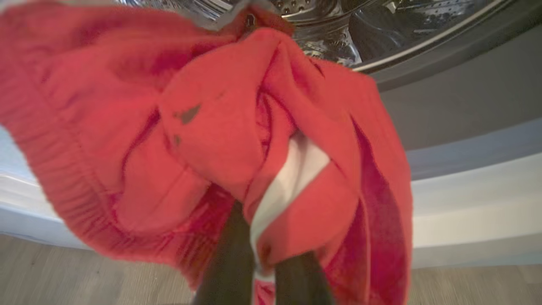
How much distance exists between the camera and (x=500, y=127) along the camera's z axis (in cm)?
6.9

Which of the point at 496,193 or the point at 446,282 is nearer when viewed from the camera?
the point at 496,193

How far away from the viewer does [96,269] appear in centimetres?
32.6

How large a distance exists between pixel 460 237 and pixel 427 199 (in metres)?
0.047

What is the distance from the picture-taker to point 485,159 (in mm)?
82

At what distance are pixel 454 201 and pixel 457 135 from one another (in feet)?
0.226

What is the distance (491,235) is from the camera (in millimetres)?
125

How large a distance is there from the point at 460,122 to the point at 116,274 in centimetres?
46.6

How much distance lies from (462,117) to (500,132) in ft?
0.042

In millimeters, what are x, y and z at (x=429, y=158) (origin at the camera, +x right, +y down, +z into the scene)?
(66, 4, 84)

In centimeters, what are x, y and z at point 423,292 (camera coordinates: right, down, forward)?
(31.1, 29.2, 40.2)

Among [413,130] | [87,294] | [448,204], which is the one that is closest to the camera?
[413,130]

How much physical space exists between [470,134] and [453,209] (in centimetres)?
7.9

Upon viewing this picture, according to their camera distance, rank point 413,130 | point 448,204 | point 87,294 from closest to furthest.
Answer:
1. point 413,130
2. point 448,204
3. point 87,294

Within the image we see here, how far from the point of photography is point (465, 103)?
7.8 centimetres

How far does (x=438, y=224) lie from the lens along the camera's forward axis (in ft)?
0.445

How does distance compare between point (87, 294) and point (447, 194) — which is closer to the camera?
point (447, 194)

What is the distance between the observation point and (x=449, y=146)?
0.079 m

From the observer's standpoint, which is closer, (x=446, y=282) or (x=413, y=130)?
(x=413, y=130)

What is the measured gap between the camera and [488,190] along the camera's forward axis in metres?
0.107

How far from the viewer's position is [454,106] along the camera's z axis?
0.080 m

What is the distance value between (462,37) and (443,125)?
0.057 metres

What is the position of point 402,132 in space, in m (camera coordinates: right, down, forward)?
(0.056, -0.006, 0.087)
